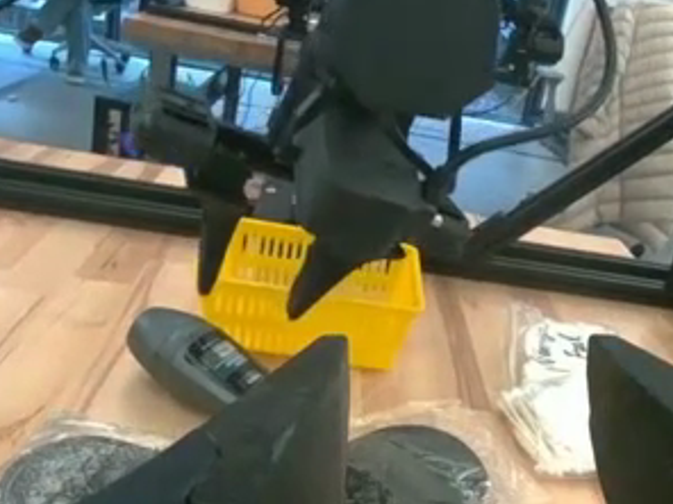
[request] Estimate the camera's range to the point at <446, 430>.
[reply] 45.7 cm
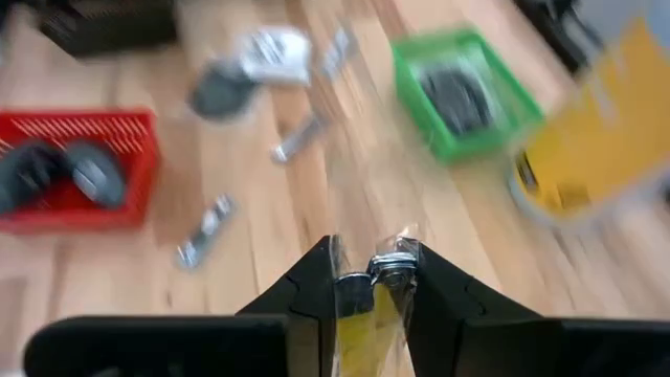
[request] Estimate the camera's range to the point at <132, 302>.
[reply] 29.3 cm
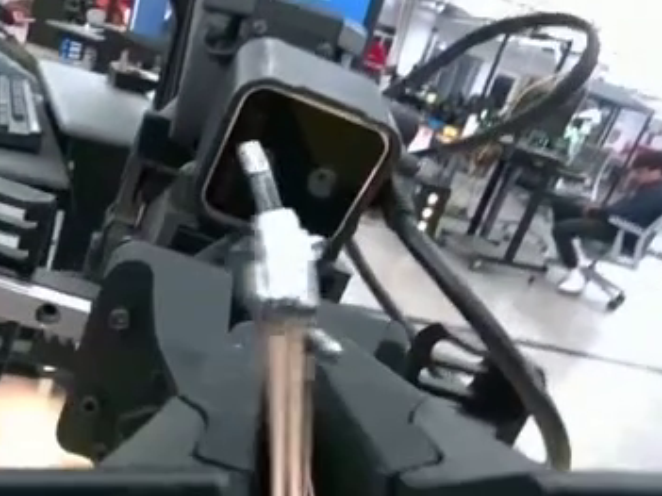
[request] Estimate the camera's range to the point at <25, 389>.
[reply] 50.4 cm
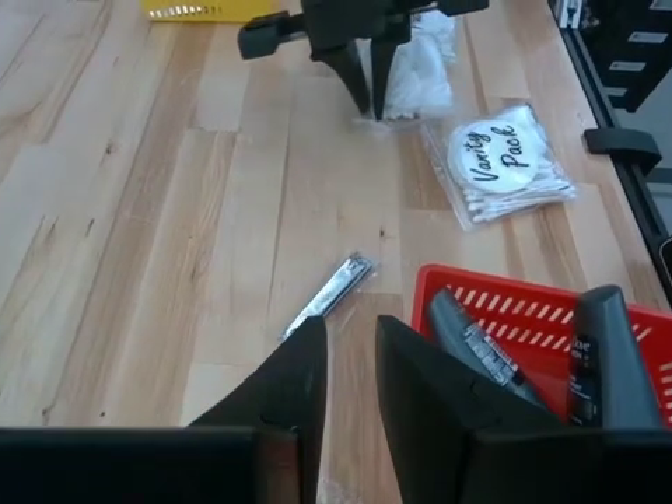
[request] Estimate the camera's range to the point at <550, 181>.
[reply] 34.9 cm
